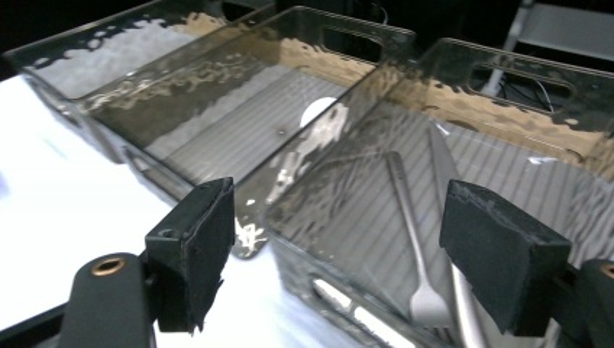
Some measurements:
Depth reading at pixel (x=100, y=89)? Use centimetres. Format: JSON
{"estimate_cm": 26.9}
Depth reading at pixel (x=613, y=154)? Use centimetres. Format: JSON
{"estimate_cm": 24.1}
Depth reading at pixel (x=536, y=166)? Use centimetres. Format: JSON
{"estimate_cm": 27.9}
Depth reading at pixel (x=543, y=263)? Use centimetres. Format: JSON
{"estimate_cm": 6.4}
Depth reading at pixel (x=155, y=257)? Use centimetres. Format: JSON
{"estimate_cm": 6.4}
